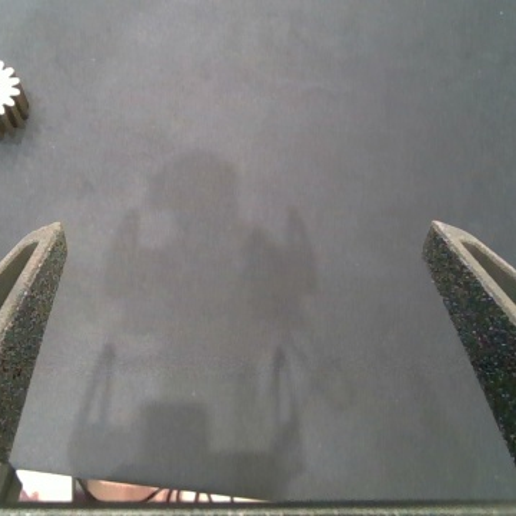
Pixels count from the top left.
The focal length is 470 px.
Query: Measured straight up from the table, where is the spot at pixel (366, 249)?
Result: 0.0 centimetres
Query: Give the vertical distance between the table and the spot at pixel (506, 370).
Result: 19.6 centimetres
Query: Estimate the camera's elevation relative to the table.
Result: 28.2 centimetres
